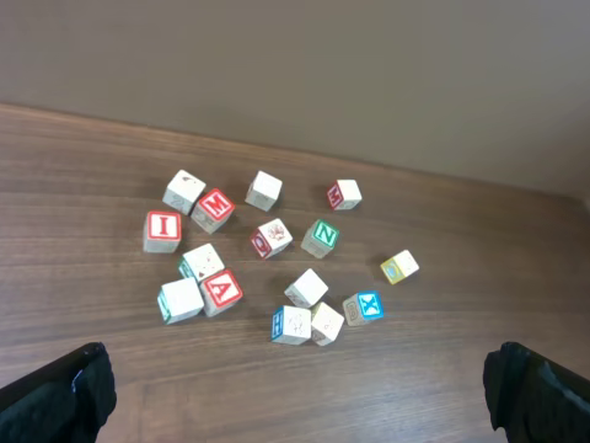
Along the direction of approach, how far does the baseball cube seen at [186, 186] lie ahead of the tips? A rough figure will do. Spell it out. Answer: three hundred eighteen millimetres
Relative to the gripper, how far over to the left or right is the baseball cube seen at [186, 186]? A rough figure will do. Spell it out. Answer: left one hundred twenty-four millimetres
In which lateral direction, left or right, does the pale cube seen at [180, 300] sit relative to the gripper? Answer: left
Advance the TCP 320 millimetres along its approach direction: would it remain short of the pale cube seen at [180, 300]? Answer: no
